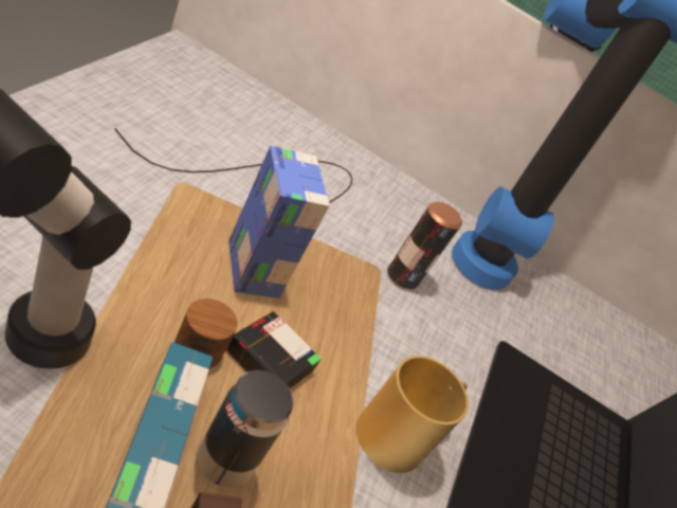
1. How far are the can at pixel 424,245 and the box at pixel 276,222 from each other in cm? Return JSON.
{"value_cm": 25.0}
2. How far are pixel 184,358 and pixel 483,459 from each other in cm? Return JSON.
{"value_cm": 37.4}
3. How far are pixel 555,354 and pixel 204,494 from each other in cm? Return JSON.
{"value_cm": 63.0}
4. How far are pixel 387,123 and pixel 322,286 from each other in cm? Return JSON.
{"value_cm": 40.8}
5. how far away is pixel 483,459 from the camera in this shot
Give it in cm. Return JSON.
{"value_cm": 80.5}
